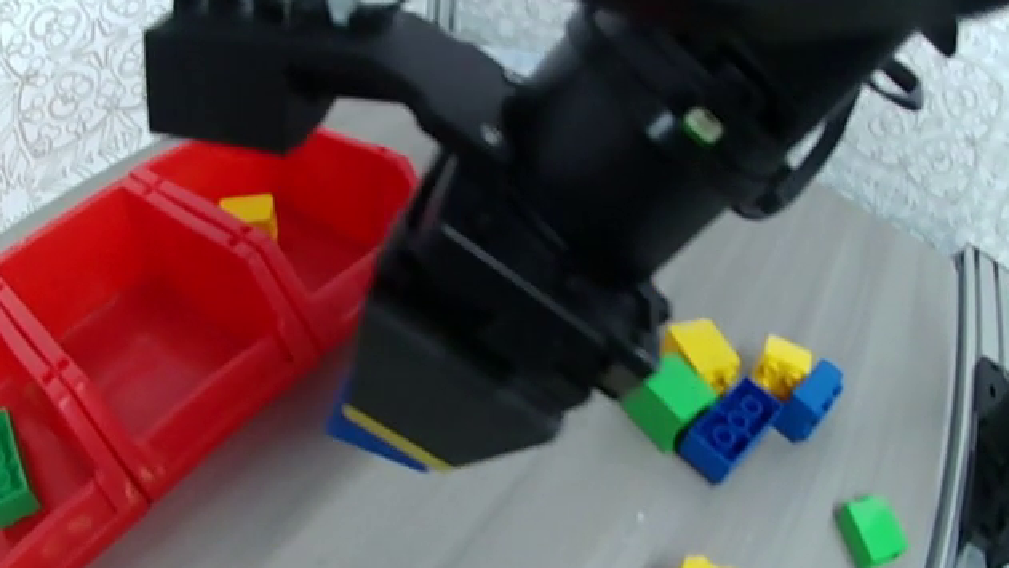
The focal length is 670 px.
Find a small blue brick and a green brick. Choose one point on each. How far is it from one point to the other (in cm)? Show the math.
Small blue brick: at (736, 423), depth ≈ 35.1 cm
Green brick: at (673, 396), depth ≈ 34.5 cm
Difference in the image plane ≈ 4.5 cm
Depth difference = 35.1 - 34.5 = 0.6 cm
Distance = √(difference in the image plane² + depth difference²) = √(4.5² + 0.6²) = 4.5 cm
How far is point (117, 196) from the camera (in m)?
0.379
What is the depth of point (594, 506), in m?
0.332
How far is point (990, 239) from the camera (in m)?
0.524
